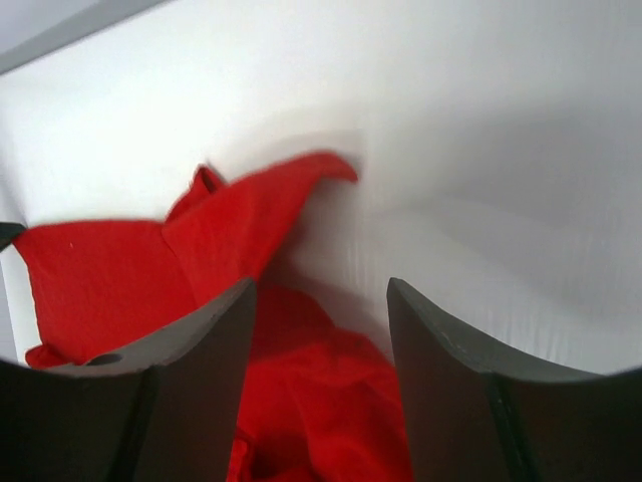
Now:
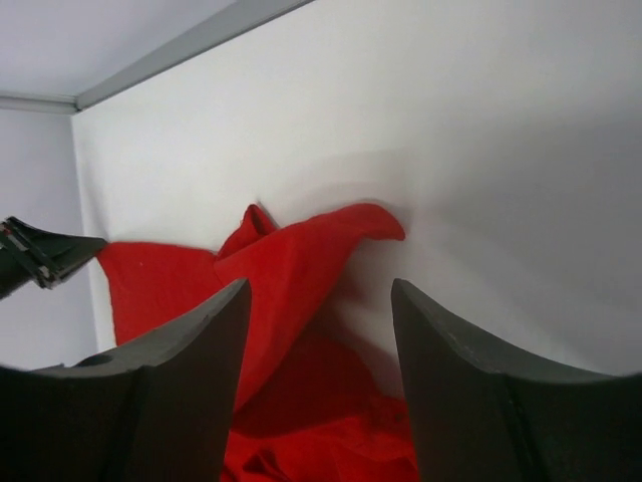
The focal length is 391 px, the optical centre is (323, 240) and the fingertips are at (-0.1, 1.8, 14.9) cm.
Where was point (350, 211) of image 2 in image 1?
[305, 158]
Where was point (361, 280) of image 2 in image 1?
[312, 220]
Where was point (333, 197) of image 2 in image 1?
[285, 148]
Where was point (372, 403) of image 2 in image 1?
[329, 332]
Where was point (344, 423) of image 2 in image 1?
[305, 350]
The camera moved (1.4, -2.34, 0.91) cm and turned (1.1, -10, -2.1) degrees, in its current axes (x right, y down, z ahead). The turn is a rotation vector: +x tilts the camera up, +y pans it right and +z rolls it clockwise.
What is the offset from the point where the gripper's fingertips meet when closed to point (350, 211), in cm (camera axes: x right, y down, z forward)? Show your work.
Same point in image 1: (305, 158)
Lens distortion: small
With the camera's turn undone = (305, 158) rotated by (-1.1, 10, 2.1) degrees = (376, 166)
Shift in y = 166 - 211 = -45 px
Pixels from centre = 166 - 240 = -74 px
Depth = (focal length · move down - pixels from centre · move ahead) / shift = (391 · (-2.34) - (-74) · 0.91) / (-45) = (-914.94 - (-67.34)) / (-45) = -847.6 / (-45) = 18.8 cm
Right of the camera = (x - centre x) · depth / focal length = (350 - 323) · 18.8 / 391 = 1.3 cm
Down from the camera = (y - centre y) · depth / focal length = (211 - 240) · 18.8 / 391 = -1.4 cm
From the fingertips = (right, down, depth) - fingertips = (1.3, -1.4, 18.8) - (-0.1, 1.8, 14.9) = (1.4, -3.2, 3.9) cm
Would closing now pinch that exact spot? no
